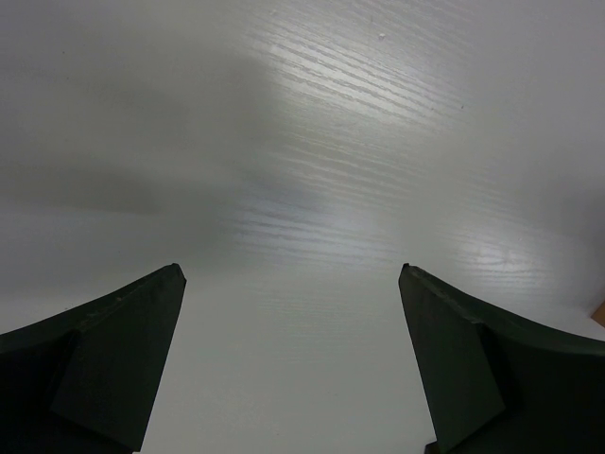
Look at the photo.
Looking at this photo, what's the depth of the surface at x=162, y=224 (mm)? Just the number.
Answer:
171
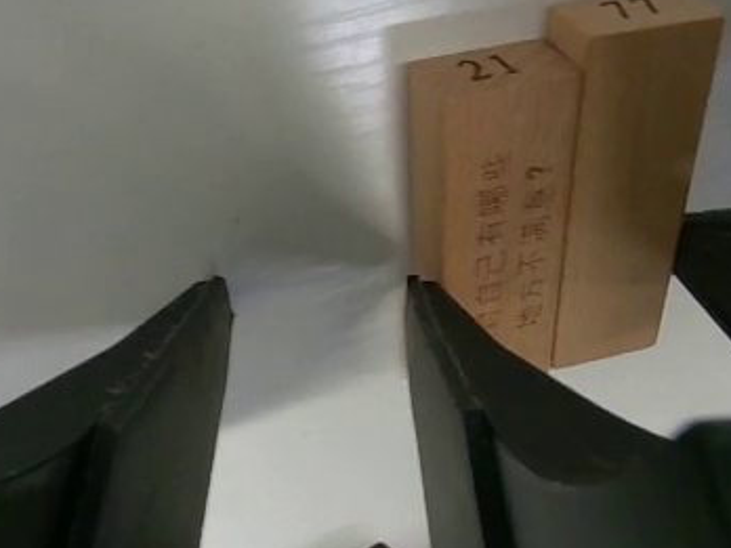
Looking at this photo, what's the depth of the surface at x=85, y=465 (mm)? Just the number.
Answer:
71
